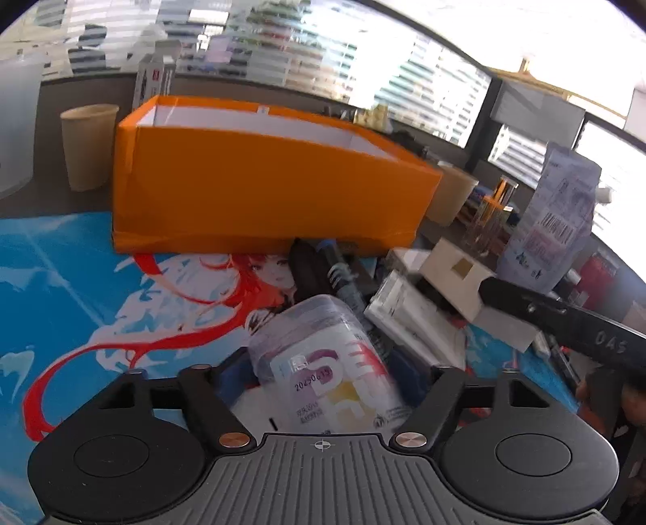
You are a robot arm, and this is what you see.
Query: Point to the blue mat, then give the depth in centimetres.
Result: x=80, y=303, 15 centimeters
Query: Do you have the paper cup in sight?
Result: Yes.
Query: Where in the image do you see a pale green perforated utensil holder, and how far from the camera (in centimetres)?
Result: This image doesn't seem to have a pale green perforated utensil holder in it.
Query: Check whether the distance from the camera to the orange box at x=262, y=194 is below 10 centimeters.
Result: No.
